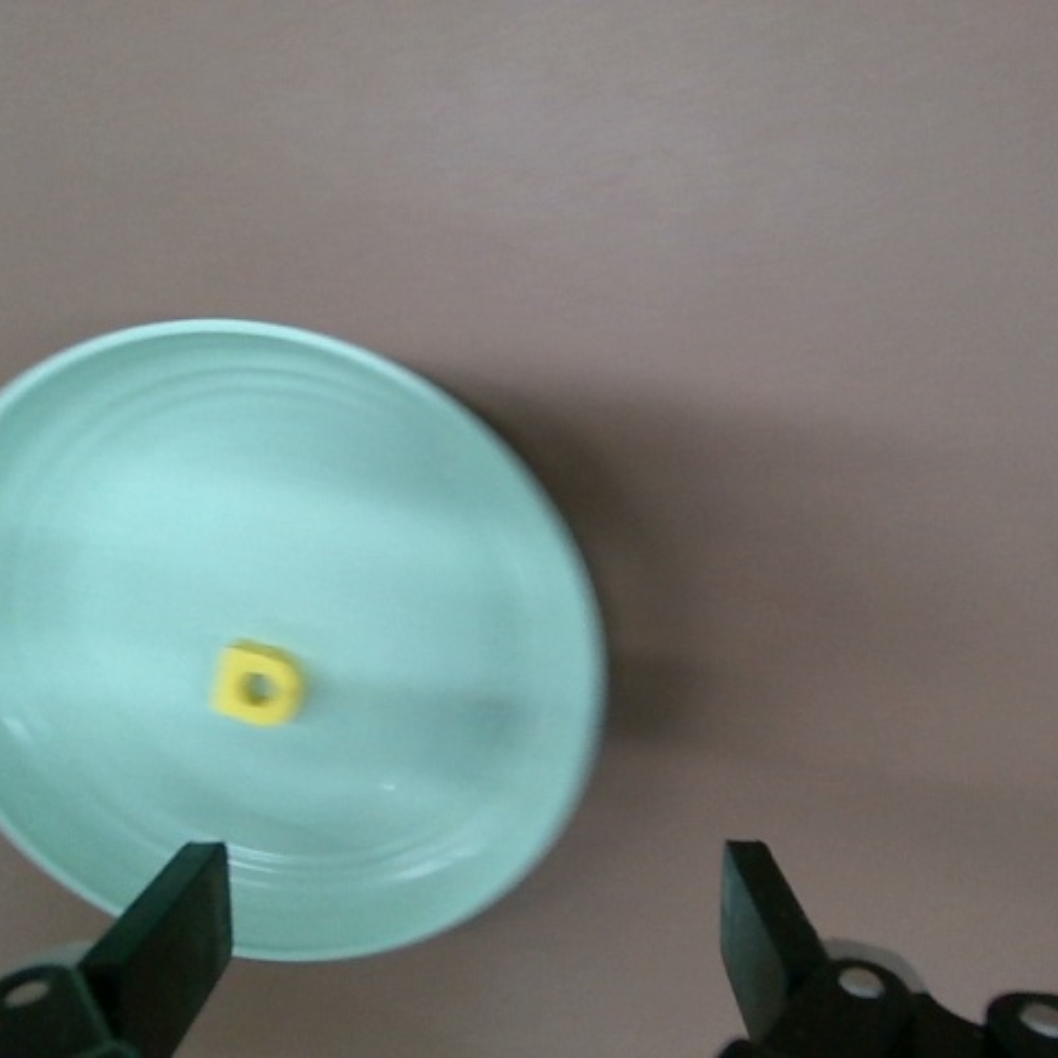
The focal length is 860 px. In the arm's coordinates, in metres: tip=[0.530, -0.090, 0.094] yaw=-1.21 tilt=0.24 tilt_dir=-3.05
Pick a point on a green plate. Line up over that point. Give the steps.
Green plate: pixel (84, 552)
Going straight down, the gripper lands at: (517, 647)
Gap right in the picture: about -0.131 m
Gap up in the picture: about 0.028 m
Picture right, in the arm's axes = (cos(yaw), sin(yaw)) = (cos(-1.21), sin(-1.21)) = (0.353, -0.936)
Picture up, in the arm's axes = (-sin(yaw), cos(yaw)) = (0.936, 0.353)
Move = gap right * picture right + gap up * picture up = -0.131 * (0.353, -0.936) + 0.028 * (0.936, 0.353) = (-0.020, 0.133) m
Goal = tip + move = (0.530, -0.090) + (-0.020, 0.133) = (0.510, 0.043) m
Distance to move = sqrt((-0.020)^2 + 0.133^2) = 0.134 m
Lined up to begin with (within 0.02 m)? 0.134 >= 0.02, so no
